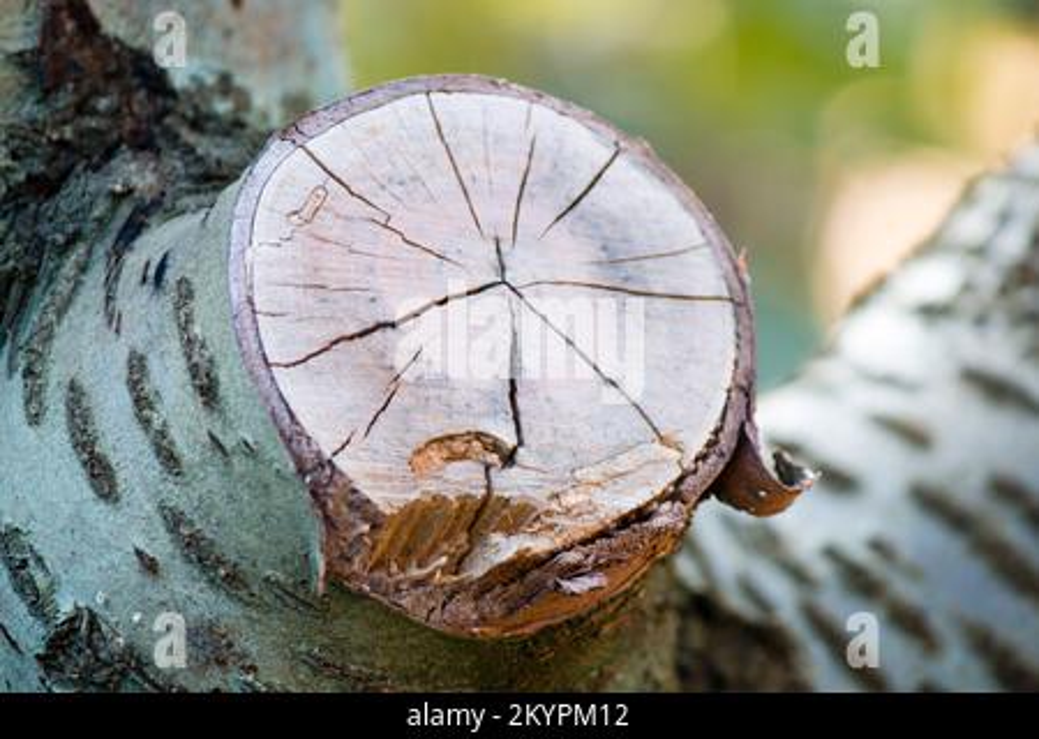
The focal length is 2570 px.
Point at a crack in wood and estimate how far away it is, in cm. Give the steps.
Position in the image: (384, 324)
Edge pixels: (268, 366), (499, 280)
Size in pixels = √((499 - 268)² + (366 - 280)²) = 246 px
Physical size ≈ 4.6 cm
Depth = focal length × physical size / size in pixels = 2570 × 4.6 / 246 = 48.1 cm
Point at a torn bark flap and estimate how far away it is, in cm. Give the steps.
Position in the image: (760, 479)
Edge pixels: (721, 472), (811, 486)
Size in pixels = √((811 - 721)² + (486 - 472)²) = 91 px
Physical size ≈ 1.8 cm
Depth = focal length × physical size / size in pixels = 2570 × 1.8 / 91 = 50.8 cm
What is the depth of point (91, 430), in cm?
50.8
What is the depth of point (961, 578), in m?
0.64
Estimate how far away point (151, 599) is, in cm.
50.0
